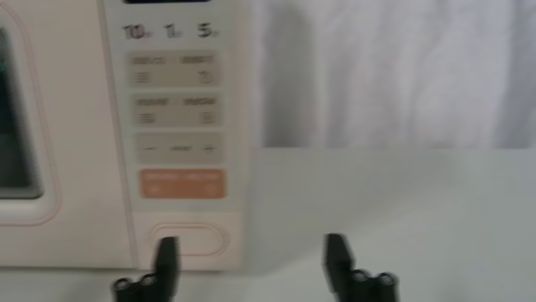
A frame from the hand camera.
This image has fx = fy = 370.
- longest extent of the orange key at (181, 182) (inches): 2.3
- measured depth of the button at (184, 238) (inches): 10.7
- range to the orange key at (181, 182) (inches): 10.0
